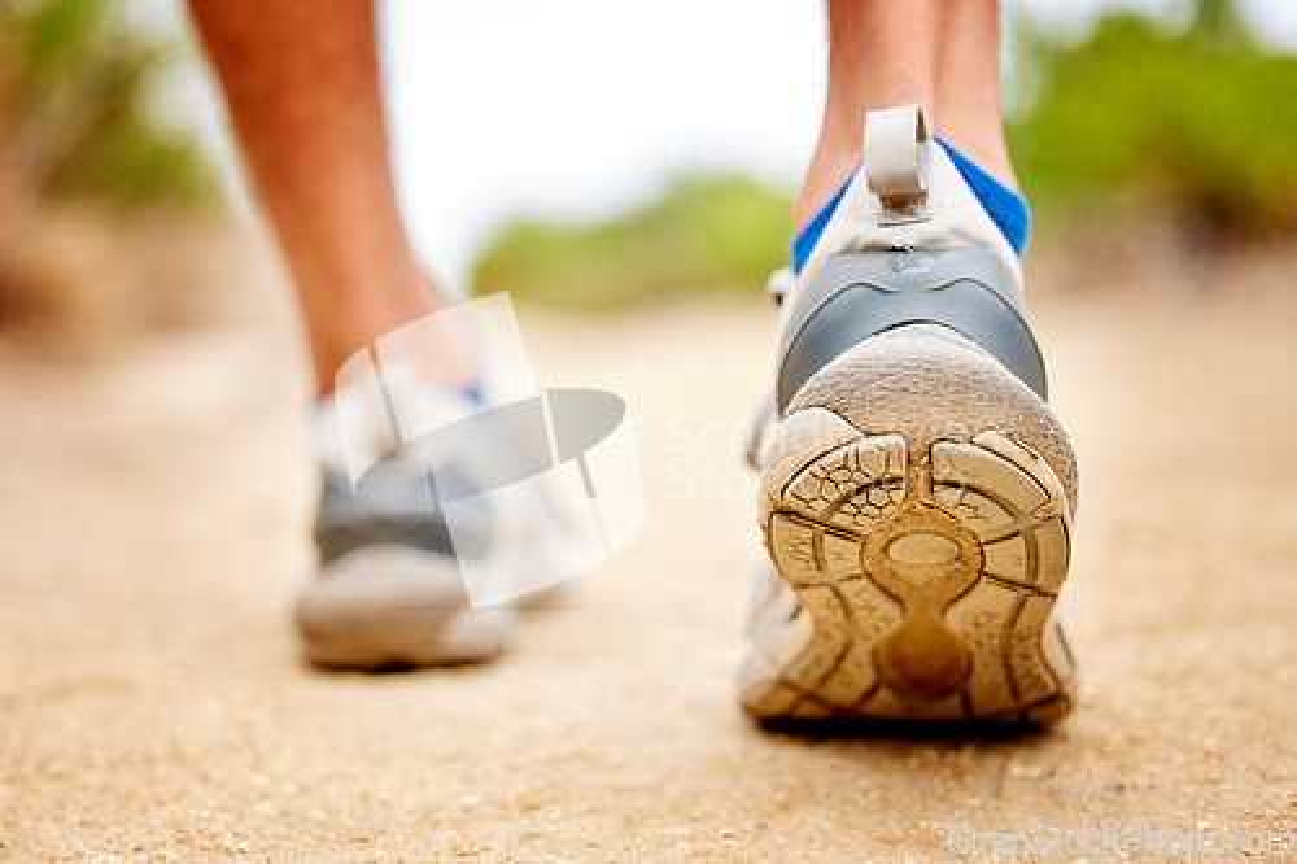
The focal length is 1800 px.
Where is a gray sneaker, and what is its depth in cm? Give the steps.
Position in the image: (911, 468)
Endpoints: (911, 110), (911, 717)
Apparent span = 717 - 110 = 607 px
Physical span ≈ 16.0 cm
Depth = focal length × physical span / apparent span = 1800 × 16.0 / 607 = 47.4 cm
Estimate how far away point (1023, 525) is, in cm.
44.6
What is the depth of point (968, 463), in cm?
43.6
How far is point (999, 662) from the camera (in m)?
0.494
